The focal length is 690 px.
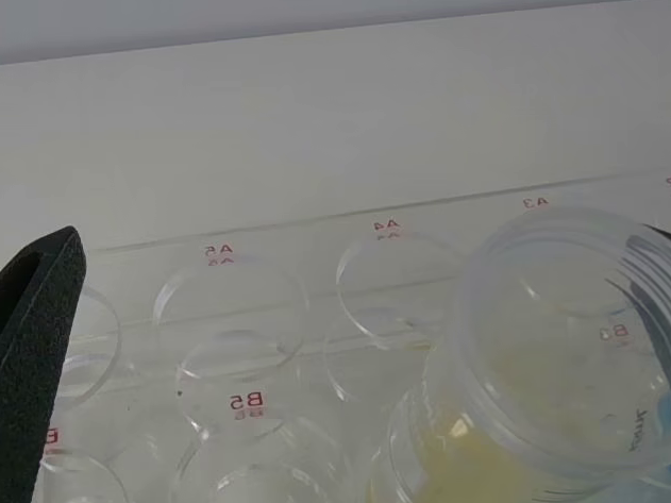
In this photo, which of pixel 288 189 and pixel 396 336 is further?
pixel 288 189

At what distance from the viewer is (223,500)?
0.604 ft

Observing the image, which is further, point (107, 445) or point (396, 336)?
point (396, 336)

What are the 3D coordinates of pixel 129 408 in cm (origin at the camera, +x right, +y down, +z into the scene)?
(-6.1, 4.7, 20.0)

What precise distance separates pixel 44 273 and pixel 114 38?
0.244 metres

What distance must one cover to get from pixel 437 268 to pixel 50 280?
6.46 inches

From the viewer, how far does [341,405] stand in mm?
205

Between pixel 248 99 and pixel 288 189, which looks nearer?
pixel 288 189

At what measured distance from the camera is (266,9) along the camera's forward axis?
12.61 inches

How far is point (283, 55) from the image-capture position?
0.317 m

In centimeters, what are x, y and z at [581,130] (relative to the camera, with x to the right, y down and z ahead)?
(10.4, -5.1, 29.7)

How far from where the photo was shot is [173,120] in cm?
28.4

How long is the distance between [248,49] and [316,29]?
38mm

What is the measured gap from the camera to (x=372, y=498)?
0.169 meters

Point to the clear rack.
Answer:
(267,486)

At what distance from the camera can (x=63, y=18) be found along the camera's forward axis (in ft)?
0.979

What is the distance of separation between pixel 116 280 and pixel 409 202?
4.38 inches

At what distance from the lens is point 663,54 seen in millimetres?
335
